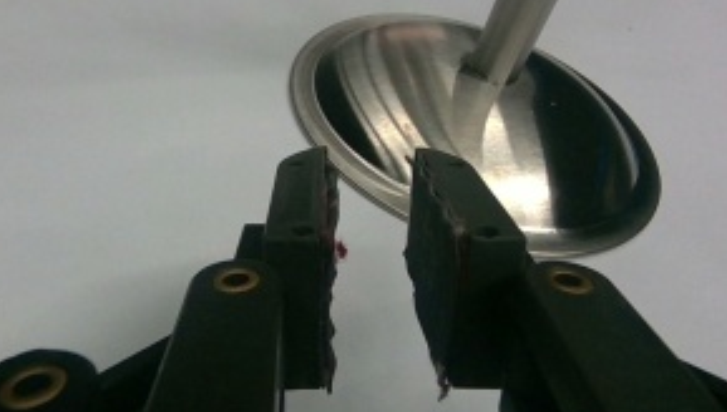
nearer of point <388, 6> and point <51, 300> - point <51, 300>
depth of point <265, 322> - 64 millimeters
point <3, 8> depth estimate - 199 millimeters
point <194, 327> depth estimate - 63 millimeters
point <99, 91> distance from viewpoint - 179 millimeters
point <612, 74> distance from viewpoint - 276 millimeters
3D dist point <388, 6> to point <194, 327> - 242 millimeters
